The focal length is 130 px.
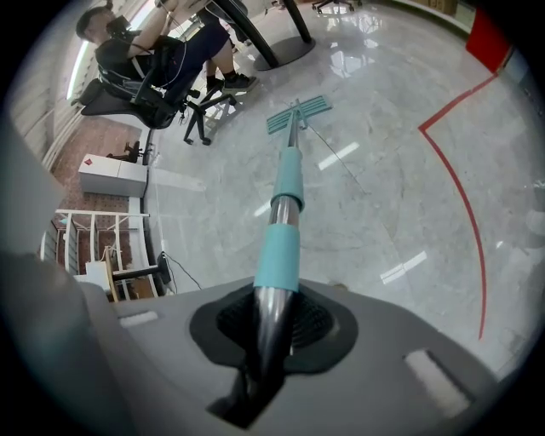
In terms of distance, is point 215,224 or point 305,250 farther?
point 215,224

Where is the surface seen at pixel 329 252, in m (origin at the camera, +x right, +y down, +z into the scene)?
(0.199, 0.133, 0.449)

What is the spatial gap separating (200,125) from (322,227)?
105.0cm

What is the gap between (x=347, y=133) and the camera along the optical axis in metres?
0.414

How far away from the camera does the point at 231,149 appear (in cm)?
70.6

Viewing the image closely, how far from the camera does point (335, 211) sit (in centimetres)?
44.5

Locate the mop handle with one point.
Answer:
(284,213)

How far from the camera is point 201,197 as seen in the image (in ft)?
2.734

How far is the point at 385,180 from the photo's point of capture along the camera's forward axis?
0.360 m

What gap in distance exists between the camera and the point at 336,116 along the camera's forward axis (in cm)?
42.9

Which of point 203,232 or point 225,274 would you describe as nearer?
point 225,274

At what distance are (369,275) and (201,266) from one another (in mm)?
1006

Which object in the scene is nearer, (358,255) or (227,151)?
(358,255)

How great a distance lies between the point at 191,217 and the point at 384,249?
1.179m

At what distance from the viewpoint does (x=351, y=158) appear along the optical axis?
0.414 meters

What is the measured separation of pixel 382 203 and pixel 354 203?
100 millimetres

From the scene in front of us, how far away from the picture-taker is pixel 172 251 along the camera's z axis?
109.7cm

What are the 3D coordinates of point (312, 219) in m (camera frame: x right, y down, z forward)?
(0.137, 0.009, 0.483)
